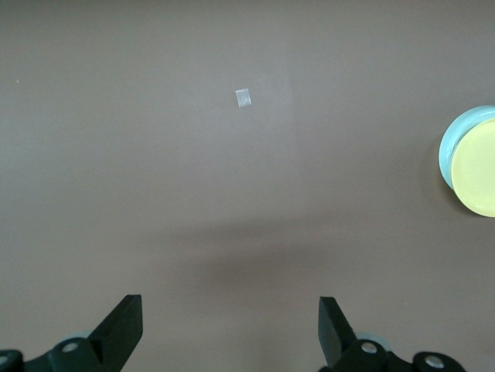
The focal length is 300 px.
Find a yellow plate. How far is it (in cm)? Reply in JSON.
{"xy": [476, 178], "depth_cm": 55.6}
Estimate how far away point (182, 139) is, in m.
0.57
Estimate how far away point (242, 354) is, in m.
0.63
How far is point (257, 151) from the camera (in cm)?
57.6
